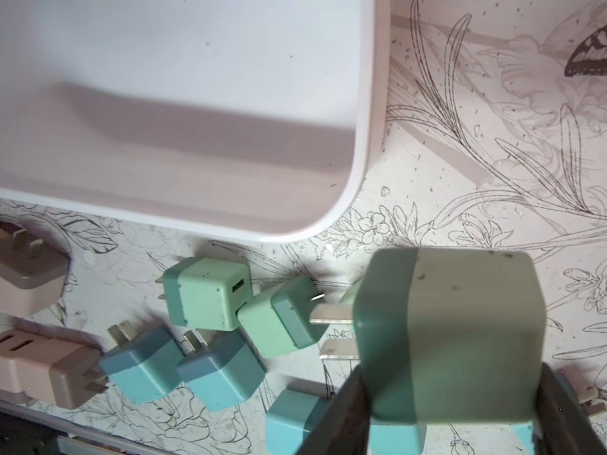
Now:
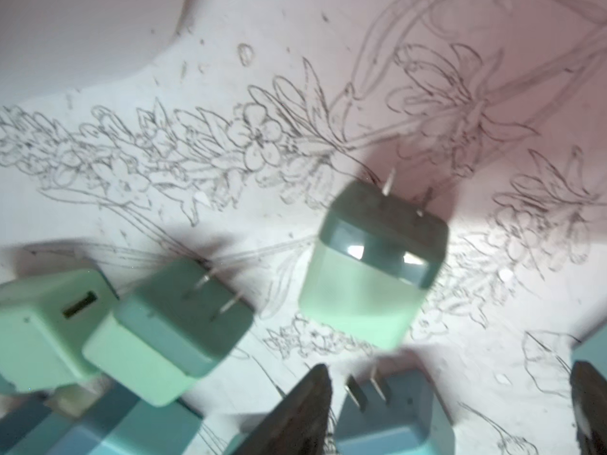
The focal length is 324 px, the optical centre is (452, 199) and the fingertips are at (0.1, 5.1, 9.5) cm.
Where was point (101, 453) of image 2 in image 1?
[214, 376]
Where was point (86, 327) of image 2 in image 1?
[240, 300]
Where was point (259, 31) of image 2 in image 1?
[396, 184]
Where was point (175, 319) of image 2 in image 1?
[302, 314]
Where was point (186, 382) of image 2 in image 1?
[291, 349]
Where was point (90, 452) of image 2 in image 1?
[208, 374]
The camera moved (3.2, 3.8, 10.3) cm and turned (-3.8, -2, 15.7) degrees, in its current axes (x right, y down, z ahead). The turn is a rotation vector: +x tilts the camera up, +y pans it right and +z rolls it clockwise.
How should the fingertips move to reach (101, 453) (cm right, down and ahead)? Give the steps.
In image 1: (214, 376)
Lens distortion: small
With the camera's turn undone = (214, 376) rotated by (3.8, 2, -15.7) degrees = (289, 398)
Parallax in x = 289 - 101 = 188 px
Pixels from centre = 289 - 452 = -163 px
Depth = (focal length * move right - pixels from centre * move ahead) / parallax = (324 * 3.2 - (-163) * 10.3) / 188 = (1036.8 - (-1678.9)) / 188 = 2715.7 / 188 = 14.4 cm
Right of the camera ~ -15.6 cm
Down from the camera ~ 10.5 cm
From the fingertips = (right, down, depth) - fingertips = (-15.6, 10.5, 14.4) - (0.1, 5.1, 9.5) = (-15.7, 5.4, 4.9) cm
Between the fingers? no
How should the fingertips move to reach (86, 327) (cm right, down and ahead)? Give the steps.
In image 1: (240, 300)
Lens distortion: small
With the camera's turn undone = (240, 300) rotated by (3.8, 2, -15.7) degrees = (291, 325)
Parallax in x = 291 - 86 = 205 px
Pixels from centre = 291 - 452 = -161 px
Depth = (focal length * move right - pixels from centre * move ahead) / parallax = (324 * 3.2 - (-161) * 10.3) / 205 = (1036.8 - (-1658.3)) / 205 = 2695.1 / 205 = 13.1 cm
Right of the camera ~ -14.8 cm
Down from the camera ~ 4.9 cm
From the fingertips = (right, down, depth) - fingertips = (-14.8, 4.9, 13.1) - (0.1, 5.1, 9.5) = (-14.9, -0.2, 3.6) cm
Between the fingers? no
